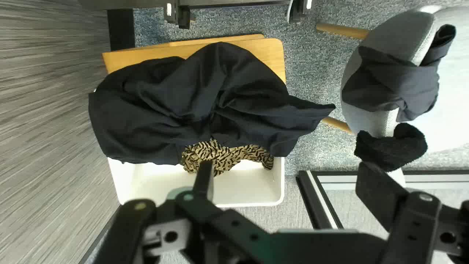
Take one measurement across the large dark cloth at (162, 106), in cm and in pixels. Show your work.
True size ≈ 36.8 cm
Endpoints: (88, 112), (294, 96)
Size in pixels = √((294 - 88)² + (112 - 96)²) = 207 px
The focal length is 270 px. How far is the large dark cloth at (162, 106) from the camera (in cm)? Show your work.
Depth = focal length × true size / size in pixels = 270 × 36.8 / 207 = 48.0 cm
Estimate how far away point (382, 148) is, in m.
0.560
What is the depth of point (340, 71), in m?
1.381
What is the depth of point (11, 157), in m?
0.607
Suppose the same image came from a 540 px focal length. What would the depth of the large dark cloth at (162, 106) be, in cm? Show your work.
Depth = focal length × true size / size in pixels = 540 × 36.8 / 207 = 96.0 cm
